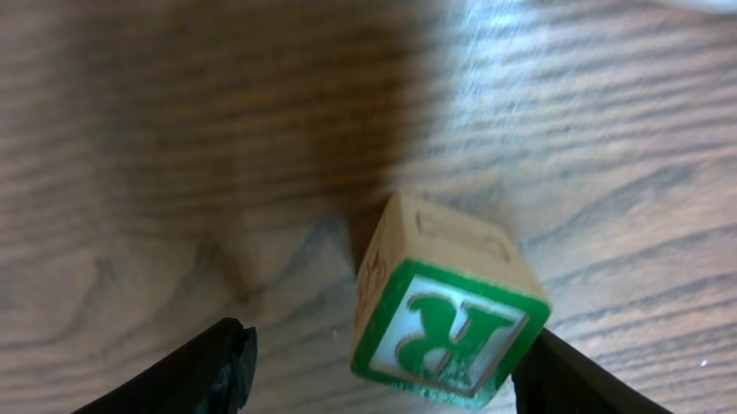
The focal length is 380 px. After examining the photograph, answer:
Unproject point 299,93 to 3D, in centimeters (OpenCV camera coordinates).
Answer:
(-1.5, -2.5, 8.0)

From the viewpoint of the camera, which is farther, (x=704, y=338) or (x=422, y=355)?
(x=704, y=338)

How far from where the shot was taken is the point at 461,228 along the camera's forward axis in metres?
0.083

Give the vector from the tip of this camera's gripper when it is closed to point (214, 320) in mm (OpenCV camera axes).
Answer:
(-44, -1, 12)

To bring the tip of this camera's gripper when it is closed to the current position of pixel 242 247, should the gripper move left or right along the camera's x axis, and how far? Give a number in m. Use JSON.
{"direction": "left", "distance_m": 0.032}

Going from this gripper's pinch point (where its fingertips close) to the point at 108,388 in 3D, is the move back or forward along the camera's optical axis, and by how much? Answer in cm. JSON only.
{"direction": "forward", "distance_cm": 2.5}

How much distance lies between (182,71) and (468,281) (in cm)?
7.3

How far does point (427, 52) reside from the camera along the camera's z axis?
0.076 m

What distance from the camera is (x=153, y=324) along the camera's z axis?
0.109 m

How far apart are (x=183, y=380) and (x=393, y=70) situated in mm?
71

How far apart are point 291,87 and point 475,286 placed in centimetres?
5.5

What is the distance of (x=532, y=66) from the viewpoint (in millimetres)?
77

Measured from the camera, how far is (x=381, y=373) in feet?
0.247

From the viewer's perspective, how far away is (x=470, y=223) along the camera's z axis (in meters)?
0.088

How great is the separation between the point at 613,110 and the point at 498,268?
1.70 inches

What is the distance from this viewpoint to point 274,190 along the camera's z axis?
0.294 feet

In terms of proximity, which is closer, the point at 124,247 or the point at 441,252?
the point at 441,252

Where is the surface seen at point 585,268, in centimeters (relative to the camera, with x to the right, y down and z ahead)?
(5.5, 1.6, 9.6)

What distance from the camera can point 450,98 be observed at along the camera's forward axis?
80mm

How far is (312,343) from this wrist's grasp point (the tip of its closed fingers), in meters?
0.022

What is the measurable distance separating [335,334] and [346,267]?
2.3cm

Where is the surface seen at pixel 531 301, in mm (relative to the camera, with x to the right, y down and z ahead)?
(30, 17, 68)

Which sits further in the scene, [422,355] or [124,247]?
[124,247]

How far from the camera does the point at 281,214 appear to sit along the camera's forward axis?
92mm
